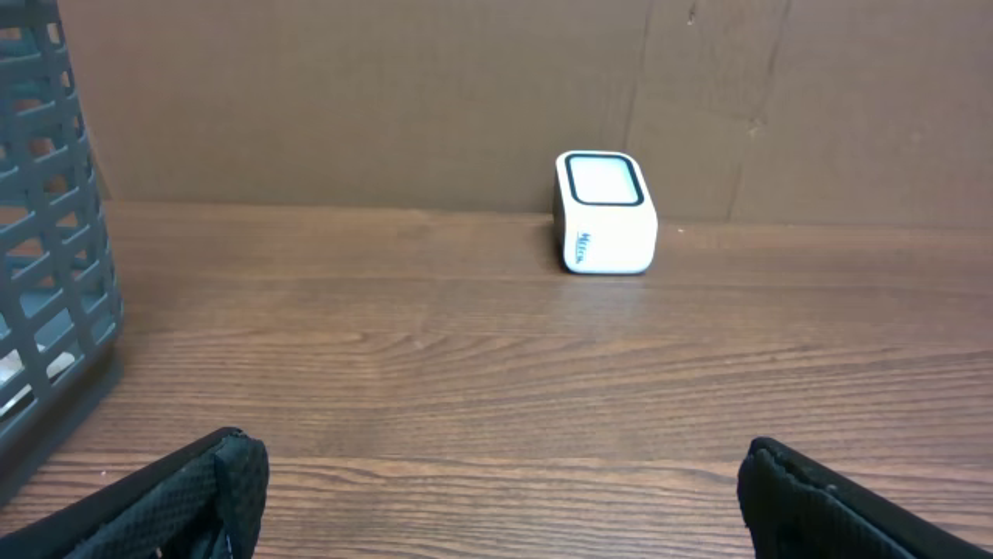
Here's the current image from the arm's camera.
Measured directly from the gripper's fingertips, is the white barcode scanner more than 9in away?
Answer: yes
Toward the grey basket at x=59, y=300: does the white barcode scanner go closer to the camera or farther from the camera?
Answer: closer
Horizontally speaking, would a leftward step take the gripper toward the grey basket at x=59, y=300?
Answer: yes
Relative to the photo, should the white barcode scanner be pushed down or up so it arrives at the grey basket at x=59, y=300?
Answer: down
